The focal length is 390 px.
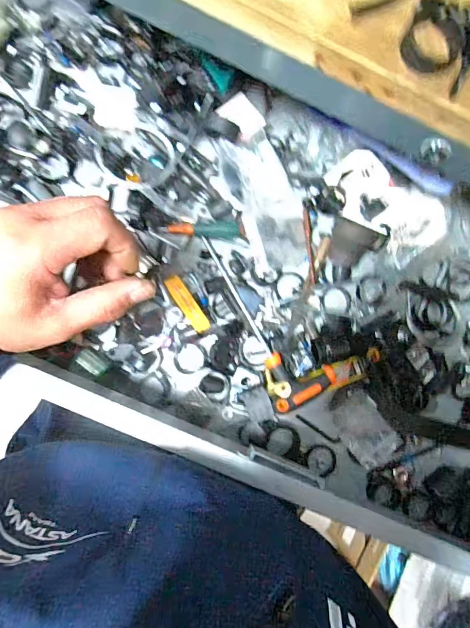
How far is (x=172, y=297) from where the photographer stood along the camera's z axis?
402 mm

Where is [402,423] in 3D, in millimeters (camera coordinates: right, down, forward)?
(184, 120, 417)

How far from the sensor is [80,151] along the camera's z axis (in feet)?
1.336

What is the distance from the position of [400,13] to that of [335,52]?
0.049 m

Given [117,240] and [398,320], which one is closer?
[117,240]

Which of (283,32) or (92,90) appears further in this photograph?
(92,90)

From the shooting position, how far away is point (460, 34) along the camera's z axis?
0.871ft

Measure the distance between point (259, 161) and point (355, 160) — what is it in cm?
10.1

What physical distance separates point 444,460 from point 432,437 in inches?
1.17

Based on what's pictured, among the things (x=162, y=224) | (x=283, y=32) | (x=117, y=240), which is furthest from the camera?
(x=162, y=224)

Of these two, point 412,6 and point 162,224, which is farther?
point 162,224

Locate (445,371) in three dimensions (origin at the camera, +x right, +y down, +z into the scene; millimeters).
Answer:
(233, 64, 420)

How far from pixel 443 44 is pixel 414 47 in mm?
19

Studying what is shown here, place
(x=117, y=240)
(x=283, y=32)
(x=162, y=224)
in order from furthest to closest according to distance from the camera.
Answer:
(x=162, y=224), (x=283, y=32), (x=117, y=240)

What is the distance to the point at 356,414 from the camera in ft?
1.359

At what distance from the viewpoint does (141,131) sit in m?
0.411

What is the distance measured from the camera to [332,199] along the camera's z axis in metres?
0.410

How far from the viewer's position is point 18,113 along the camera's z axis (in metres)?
0.406

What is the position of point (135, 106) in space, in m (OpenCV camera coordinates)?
(-0.103, -0.215, 0.412)

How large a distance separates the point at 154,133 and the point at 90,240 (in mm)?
225

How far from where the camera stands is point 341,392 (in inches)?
16.41

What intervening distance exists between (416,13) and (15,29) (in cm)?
38.5

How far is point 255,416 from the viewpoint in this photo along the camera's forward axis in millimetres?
402
